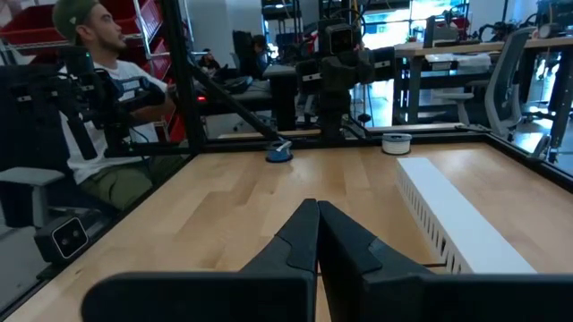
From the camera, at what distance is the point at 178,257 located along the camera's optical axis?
0.402 metres

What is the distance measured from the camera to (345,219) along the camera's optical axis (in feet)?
0.283

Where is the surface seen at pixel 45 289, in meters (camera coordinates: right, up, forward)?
(-0.300, -0.158, 0.355)

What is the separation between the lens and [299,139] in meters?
0.779

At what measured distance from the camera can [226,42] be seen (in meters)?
3.583

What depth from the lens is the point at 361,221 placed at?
0.458 metres

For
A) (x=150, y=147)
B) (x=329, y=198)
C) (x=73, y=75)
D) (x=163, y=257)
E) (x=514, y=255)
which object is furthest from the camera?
(x=150, y=147)

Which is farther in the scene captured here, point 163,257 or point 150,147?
point 150,147

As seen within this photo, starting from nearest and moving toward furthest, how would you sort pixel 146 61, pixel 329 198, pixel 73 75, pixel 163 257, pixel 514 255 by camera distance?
1. pixel 514 255
2. pixel 163 257
3. pixel 329 198
4. pixel 73 75
5. pixel 146 61

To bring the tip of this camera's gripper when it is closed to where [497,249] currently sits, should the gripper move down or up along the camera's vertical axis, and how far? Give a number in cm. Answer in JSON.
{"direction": "down", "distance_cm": 6.7}

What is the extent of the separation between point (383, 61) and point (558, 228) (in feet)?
1.273

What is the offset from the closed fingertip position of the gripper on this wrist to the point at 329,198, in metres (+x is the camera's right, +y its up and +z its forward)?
(0.065, -0.048, 0.420)

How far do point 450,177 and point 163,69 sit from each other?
219.7 cm

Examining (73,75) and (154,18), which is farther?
(154,18)

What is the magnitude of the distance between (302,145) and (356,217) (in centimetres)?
34.2

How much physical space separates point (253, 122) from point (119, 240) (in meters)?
0.434

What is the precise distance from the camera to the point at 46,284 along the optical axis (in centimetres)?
36.2

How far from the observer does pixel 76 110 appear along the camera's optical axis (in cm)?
63.7

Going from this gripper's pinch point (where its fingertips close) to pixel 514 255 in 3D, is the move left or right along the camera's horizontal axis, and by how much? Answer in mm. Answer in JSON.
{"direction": "right", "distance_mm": 202}

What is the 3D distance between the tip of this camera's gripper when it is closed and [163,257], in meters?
0.366

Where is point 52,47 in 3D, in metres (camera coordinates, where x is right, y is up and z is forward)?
(-1.701, 0.821, 2.071)

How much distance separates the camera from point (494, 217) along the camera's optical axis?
441 millimetres

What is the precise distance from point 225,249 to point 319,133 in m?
0.483

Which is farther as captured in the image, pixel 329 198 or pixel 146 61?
pixel 146 61

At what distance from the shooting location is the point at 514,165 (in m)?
0.601

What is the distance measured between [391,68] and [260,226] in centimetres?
39.7

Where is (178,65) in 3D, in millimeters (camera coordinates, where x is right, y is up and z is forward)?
(-266, 233, 702)
